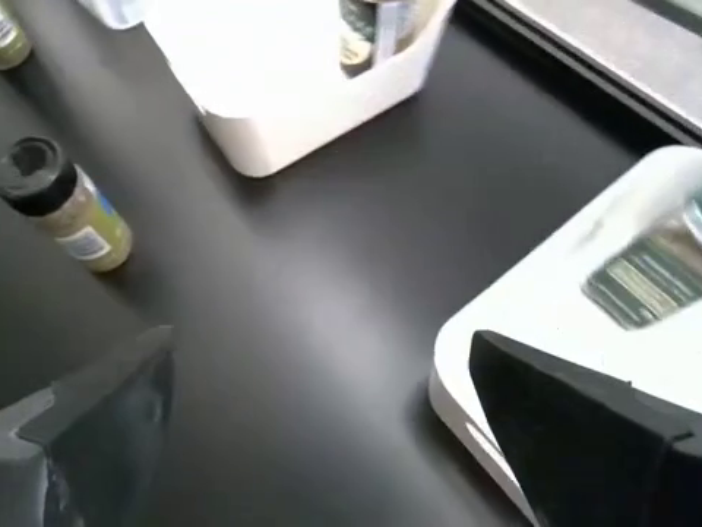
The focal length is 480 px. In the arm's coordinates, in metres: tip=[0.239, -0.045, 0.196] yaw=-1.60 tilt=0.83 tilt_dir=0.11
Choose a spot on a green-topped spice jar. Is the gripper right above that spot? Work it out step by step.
Green-topped spice jar: pixel (680, 264)
Going straight down, the gripper lands at: (350, 445)
Gap right in the image: about 0.167 m
Gap up in the image: about 0.074 m
Image right, in the arm's axes = (cos(yaw), sin(yaw)) = (cos(-1.60), sin(-1.60)) = (-0.029, -1.000)
Image up, in the arm's axes = (-sin(yaw), cos(yaw)) = (1.000, -0.029)
Move = gap right * image right + gap up * image up = 0.167 * (-0.029, -1.000) + 0.074 * (1.000, -0.029) = (0.069, -0.169) m
Target = tip + move = (0.239, -0.045) + (0.069, -0.169) = (0.308, -0.214) m
Distance to move = sqrt(0.069^2 + (-0.169)^2) = 0.183 m
Lined up (within 0.02 m)? 0.183 >= 0.02, so no
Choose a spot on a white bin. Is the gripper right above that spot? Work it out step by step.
White bin: pixel (249, 46)
Going straight down, the gripper lands at: (350, 445)
Gap right in the image: about -0.068 m
Gap up in the image: about 0.318 m
Image right, in the arm's axes = (cos(yaw), sin(yaw)) = (cos(-1.60), sin(-1.60)) = (-0.029, -1.000)
Image up, in the arm's axes = (-sin(yaw), cos(yaw)) = (1.000, -0.029)
Move = gap right * image right + gap up * image up = -0.068 * (-0.029, -1.000) + 0.318 * (1.000, -0.029) = (0.320, 0.059) m
Target = tip + move = (0.239, -0.045) + (0.320, 0.059) = (0.559, 0.014) m
Distance to move = sqrt(0.320^2 + 0.059^2) = 0.325 m
Lined up (within 0.02 m)? 0.325 >= 0.02, so no
